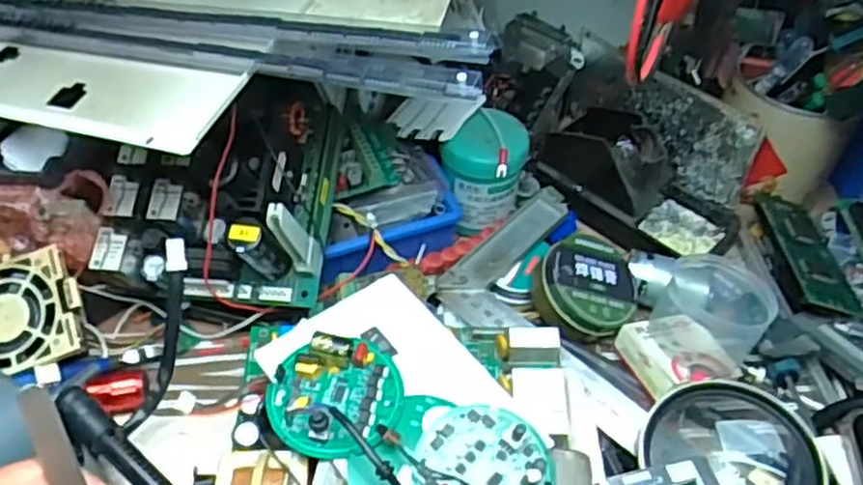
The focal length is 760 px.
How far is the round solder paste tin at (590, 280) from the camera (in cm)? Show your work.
Edges: (583, 234), (583, 341)
Real size ≈ 7.1 cm
Size in the image = 341 − 234 = 107 px
Depth = focal length × real size ÷ size in the image = 760 × 7.1 ÷ 107 = 50.4 cm
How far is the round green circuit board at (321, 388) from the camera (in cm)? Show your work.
Edges: (265, 396), (404, 396)
Real size ≈ 7.4 cm
Size in the image = 404 − 265 = 139 px
Depth = focal length × real size ÷ size in the image = 760 × 7.4 ÷ 139 = 40.5 cm
